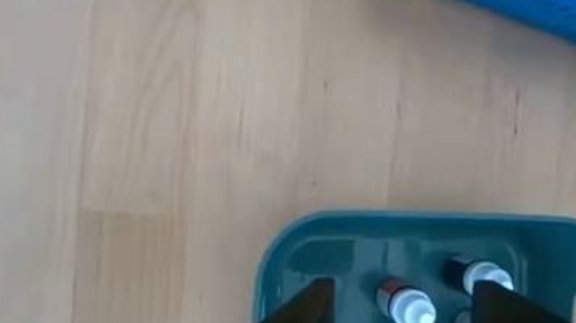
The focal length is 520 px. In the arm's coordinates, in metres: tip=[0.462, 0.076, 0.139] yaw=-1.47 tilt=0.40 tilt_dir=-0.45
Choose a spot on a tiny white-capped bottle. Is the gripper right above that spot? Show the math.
Tiny white-capped bottle: pixel (406, 306)
Going straight down, the gripper lands at: (317, 246)
Gap right in the image ~ 0.034 m
Gap up in the image ~ -0.024 m
Image right, in the arm's axes = (cos(yaw), sin(yaw)) = (cos(-1.47), sin(-1.47)) = (0.101, -0.995)
Image up, in the arm's axes = (-sin(yaw), cos(yaw)) = (0.995, 0.101)
Move = gap right * image right + gap up * image up = 0.034 * (0.101, -0.995) + (-0.024) * (0.995, 0.101) = (-0.020, -0.036) m
Goal = tip + move = (0.462, 0.076) + (-0.020, -0.036) = (0.442, 0.040) m
Length of the move = sqrt((-0.020)**2 + (-0.036)**2) = 0.041 m
Lined up (within 0.02 m)? 0.041 >= 0.02, so no
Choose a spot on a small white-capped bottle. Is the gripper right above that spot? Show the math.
Small white-capped bottle: pixel (470, 267)
Going straight down, the gripper lands at: (317, 246)
Gap right in the image ~ 0.066 m
Gap up in the image ~ -0.009 m
Image right, in the arm's axes = (cos(yaw), sin(yaw)) = (cos(-1.47), sin(-1.47)) = (0.101, -0.995)
Image up, in the arm's axes = (-sin(yaw), cos(yaw)) = (0.995, 0.101)
Move = gap right * image right + gap up * image up = 0.066 * (0.101, -0.995) + (-0.009) * (0.995, 0.101) = (-0.002, -0.067) m
Goal = tip + move = (0.462, 0.076) + (-0.002, -0.067) = (0.460, 0.009) m
Length of the move = sqrt((-0.002)**2 + (-0.067)**2) = 0.067 m
Lined up (within 0.02 m)? 0.067 >= 0.02, so no
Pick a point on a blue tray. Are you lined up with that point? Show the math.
Blue tray: pixel (349, 246)
Going straight down, the gripper lands at: (317, 246)
Gap right in the image ~ 0.016 m
Gap up in the image ~ -0.001 m
Image right, in the arm's axes = (cos(yaw), sin(yaw)) = (cos(-1.47), sin(-1.47)) = (0.101, -0.995)
Image up, in the arm's axes = (-sin(yaw), cos(yaw)) = (0.995, 0.101)
Move = gap right * image right + gap up * image up = 0.016 * (0.101, -0.995) + (-0.001) * (0.995, 0.101) = (0.001, -0.016) m
Goal = tip + move = (0.462, 0.076) + (0.001, -0.016) = (0.463, 0.060) m
Length of the move = sqrt(0.001**2 + (-0.016)**2) = 0.016 m
Lined up (within 0.02 m)? 0.016 < 0.02, so yes
